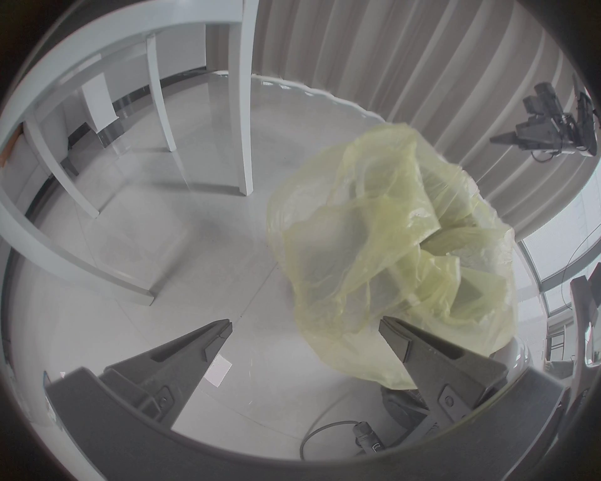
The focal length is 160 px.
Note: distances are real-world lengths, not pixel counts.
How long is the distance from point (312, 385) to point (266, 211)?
1.226ft

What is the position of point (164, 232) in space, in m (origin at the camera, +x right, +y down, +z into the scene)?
(-0.319, -0.021, 0.311)

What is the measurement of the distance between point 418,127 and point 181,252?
1.489 metres

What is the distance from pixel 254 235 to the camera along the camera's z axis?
1.157ft

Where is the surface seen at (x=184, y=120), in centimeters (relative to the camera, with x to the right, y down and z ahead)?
(-54.1, -56.4, 54.1)

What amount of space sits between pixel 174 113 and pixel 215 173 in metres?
0.637

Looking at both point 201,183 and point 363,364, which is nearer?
point 363,364

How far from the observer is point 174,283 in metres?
0.270

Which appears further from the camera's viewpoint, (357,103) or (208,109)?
(357,103)

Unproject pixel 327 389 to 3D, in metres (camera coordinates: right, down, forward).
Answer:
(0.049, 0.270, 0.232)

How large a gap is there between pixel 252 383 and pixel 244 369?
2.9 cm

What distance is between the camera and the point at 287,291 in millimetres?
314

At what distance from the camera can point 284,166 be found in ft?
1.560

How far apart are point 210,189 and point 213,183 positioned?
2.5 centimetres

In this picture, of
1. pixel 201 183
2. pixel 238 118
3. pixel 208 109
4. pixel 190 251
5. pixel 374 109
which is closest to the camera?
pixel 238 118

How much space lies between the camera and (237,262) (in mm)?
319

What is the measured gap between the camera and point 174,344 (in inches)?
2.04

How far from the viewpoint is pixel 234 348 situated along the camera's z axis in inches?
9.59

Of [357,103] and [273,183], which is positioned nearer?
[273,183]

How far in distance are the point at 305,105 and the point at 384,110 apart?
56.6 centimetres

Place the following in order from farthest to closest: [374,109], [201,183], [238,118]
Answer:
1. [374,109]
2. [201,183]
3. [238,118]

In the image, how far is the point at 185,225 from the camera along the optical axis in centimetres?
32.9

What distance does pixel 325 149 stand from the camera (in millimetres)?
563
